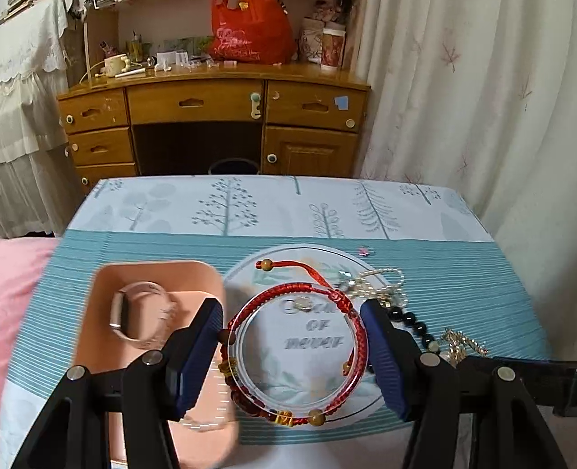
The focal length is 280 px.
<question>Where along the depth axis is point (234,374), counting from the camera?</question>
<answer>Roughly 0.102 m</answer>
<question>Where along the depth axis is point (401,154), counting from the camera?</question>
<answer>Roughly 0.642 m</answer>
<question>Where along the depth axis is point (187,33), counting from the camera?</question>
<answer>Roughly 1.038 m</answer>
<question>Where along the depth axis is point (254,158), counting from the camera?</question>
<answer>Roughly 1.310 m</answer>
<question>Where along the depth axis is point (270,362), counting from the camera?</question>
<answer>Roughly 0.222 m</answer>
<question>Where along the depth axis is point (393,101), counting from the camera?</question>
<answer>Roughly 0.688 m</answer>
